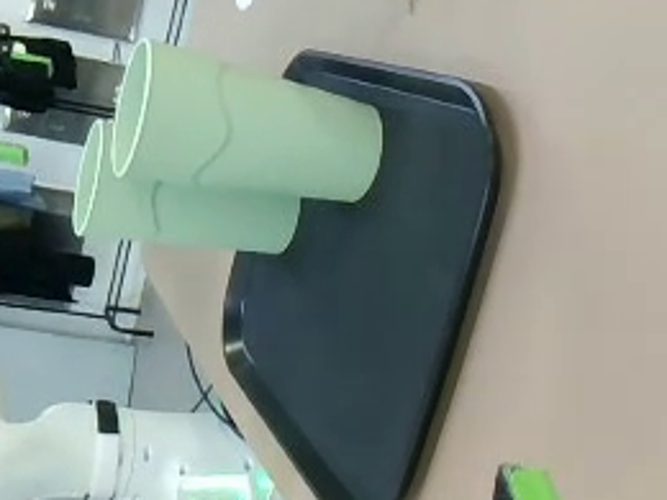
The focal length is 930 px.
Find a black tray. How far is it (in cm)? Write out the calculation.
Pixel: (345, 326)
Endpoints: (303, 472), (413, 69)
Span in pixels = sqrt((413 - 303)^2 + (472 - 69)^2) = 418 px
Physical span ≈ 26.5 cm
Distance = focal length * physical span / span in pixels = 930 * 26.5 / 418 = 59.0 cm
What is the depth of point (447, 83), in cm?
48.9
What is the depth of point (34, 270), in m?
4.251
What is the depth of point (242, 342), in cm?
75.9
